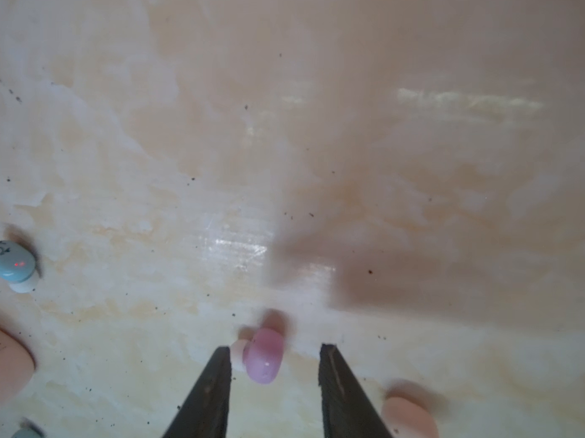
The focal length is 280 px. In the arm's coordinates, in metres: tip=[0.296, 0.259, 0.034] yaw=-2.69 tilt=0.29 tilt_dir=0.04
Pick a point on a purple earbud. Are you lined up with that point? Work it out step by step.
Purple earbud: pixel (263, 361)
Where the gripper would land: (288, 315)
Error right in the image ≈ -0.008 m
Error up in the image ≈ -0.012 m
Image right, in the arm's axes = (cos(yaw), sin(yaw)) = (cos(-2.69), sin(-2.69)) = (-0.900, -0.436)
Image up, in the arm's axes = (-sin(yaw), cos(yaw)) = (0.436, -0.900)
Move = error right · image right + error up · image up = -0.008 · (-0.900, -0.436) + (-0.012) · (0.436, -0.900) = (0.002, 0.014) m
Target = tip + move = (0.296, 0.259) + (0.002, 0.014) = (0.298, 0.273) m
Length of the move = √(0.002² + 0.014²) = 0.014 m
Lined up (within 0.02 m)? 0.014 < 0.02, so yes
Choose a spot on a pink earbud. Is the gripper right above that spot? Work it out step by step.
Pink earbud: pixel (410, 422)
Where the gripper would land: (288, 315)
Error right in the image ≈ 0.049 m
Error up in the image ≈ -0.029 m
Image right, in the arm's axes = (cos(yaw), sin(yaw)) = (cos(-2.69), sin(-2.69)) = (-0.900, -0.436)
Image up, in the arm's axes = (-sin(yaw), cos(yaw)) = (0.436, -0.900)
Move = error right · image right + error up · image up = 0.049 · (-0.900, -0.436) + (-0.029) · (0.436, -0.900) = (-0.057, 0.005) m
Target = tip + move = (0.296, 0.259) + (-0.057, 0.005) = (0.239, 0.264) m
Length of the move = √((-0.057)² + 0.005²) = 0.057 m
Lined up (within 0.02 m)? 0.057 ≥ 0.02, so no
